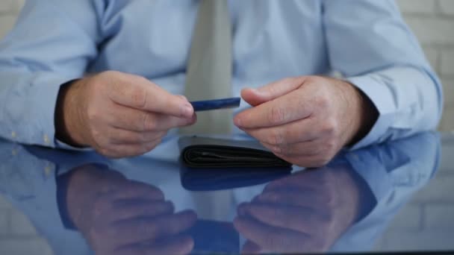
Input: How far does the blue credit card at x=216, y=104 sit from the leather wallet at x=226, y=153, in inches? No need to be exact. Format: JSON
Output: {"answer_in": 3}
